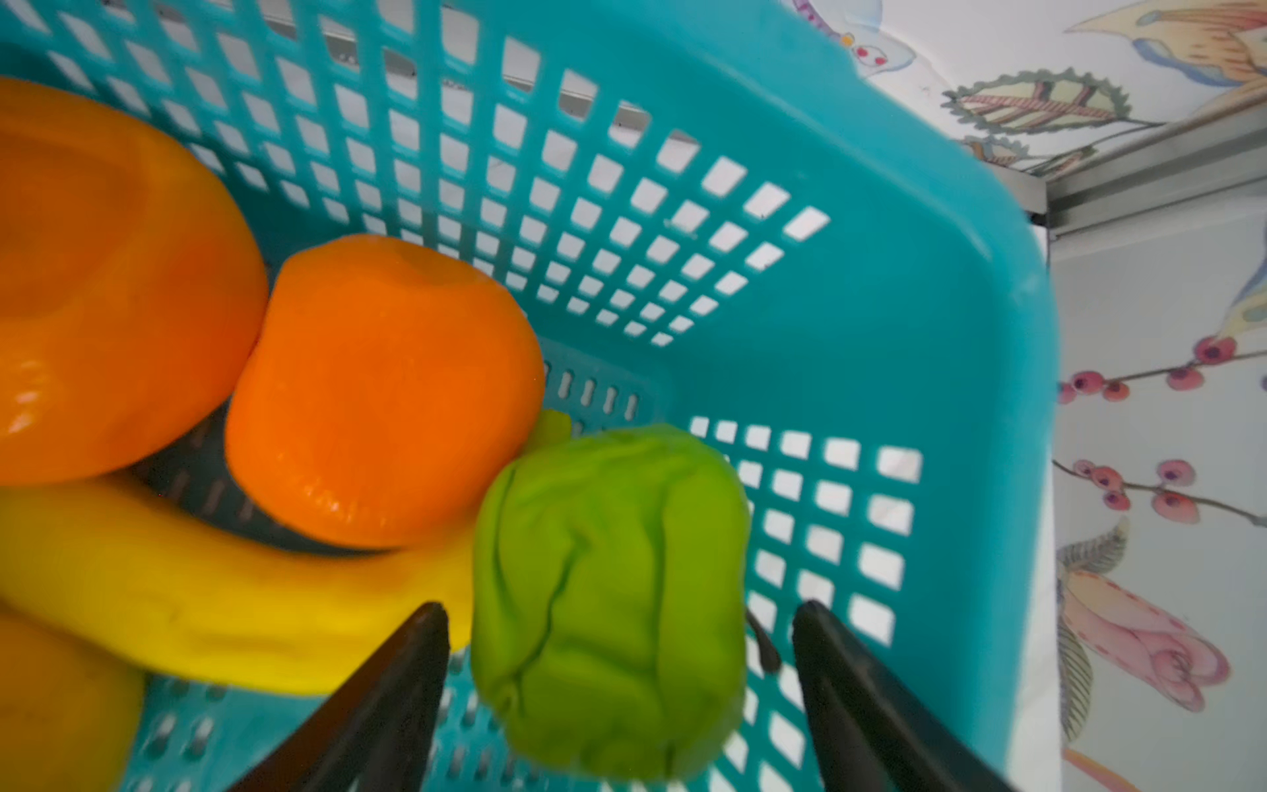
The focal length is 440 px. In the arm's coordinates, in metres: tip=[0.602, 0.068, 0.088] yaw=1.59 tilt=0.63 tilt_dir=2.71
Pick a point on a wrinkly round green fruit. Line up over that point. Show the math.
Wrinkly round green fruit: at (610, 604)
Going straight down, the gripper lands at: (612, 628)
Gap right in the picture ~ -0.006 m
Gap up in the picture ~ 0.010 m
Picture right, in the arm's axes = (cos(yaw), sin(yaw)) = (cos(1.59), sin(1.59)) = (-0.019, 1.000)
Picture up, in the arm's axes = (-sin(yaw), cos(yaw)) = (-1.000, -0.019)
Move = gap right * picture right + gap up * picture up = -0.006 * (-0.019, 1.000) + 0.010 * (-1.000, -0.019) = (-0.010, -0.006) m
Goal = tip + move = (0.602, 0.068) + (-0.010, -0.006) = (0.592, 0.062) m
Length of the move = sqrt((-0.010)**2 + (-0.006)**2) = 0.012 m
Lined up to begin with (within 0.02 m)? 0.012 < 0.02, so yes
